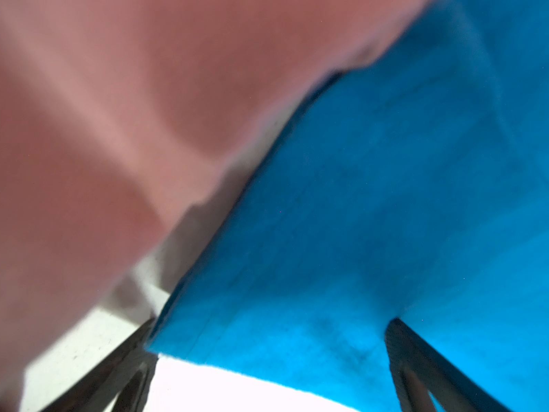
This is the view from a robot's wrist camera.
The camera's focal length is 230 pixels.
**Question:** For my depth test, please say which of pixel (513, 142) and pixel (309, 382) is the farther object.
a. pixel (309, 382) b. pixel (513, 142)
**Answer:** a. pixel (309, 382)

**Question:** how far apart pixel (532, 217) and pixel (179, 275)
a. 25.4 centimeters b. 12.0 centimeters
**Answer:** b. 12.0 centimeters

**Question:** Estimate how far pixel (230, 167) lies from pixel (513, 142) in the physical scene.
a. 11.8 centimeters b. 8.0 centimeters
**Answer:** b. 8.0 centimeters

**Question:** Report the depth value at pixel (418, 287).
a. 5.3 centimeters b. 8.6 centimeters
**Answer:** b. 8.6 centimeters

